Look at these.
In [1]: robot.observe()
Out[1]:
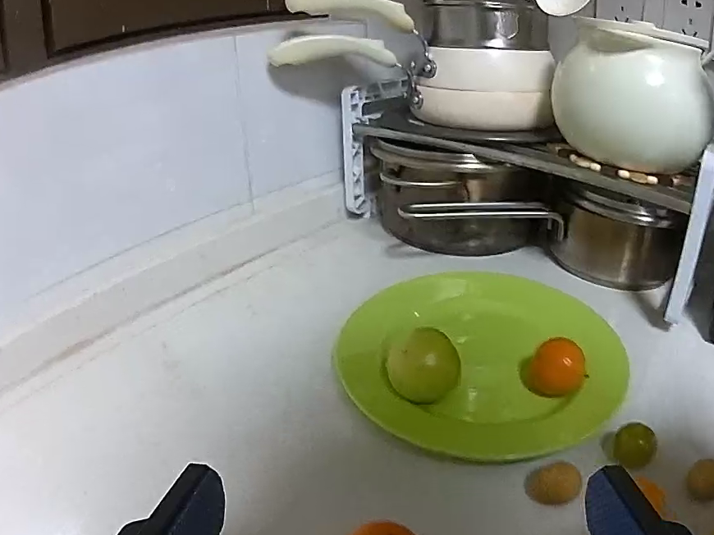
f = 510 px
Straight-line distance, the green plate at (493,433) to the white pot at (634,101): 28 cm.
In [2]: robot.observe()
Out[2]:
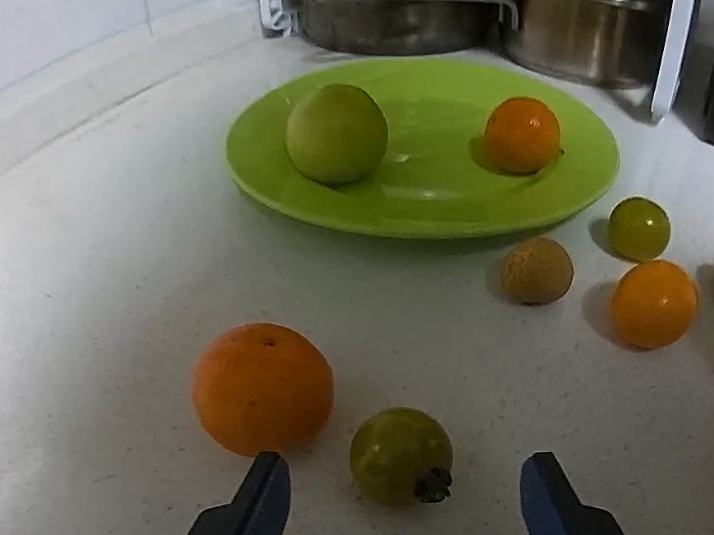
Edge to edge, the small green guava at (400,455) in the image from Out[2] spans 3 cm.
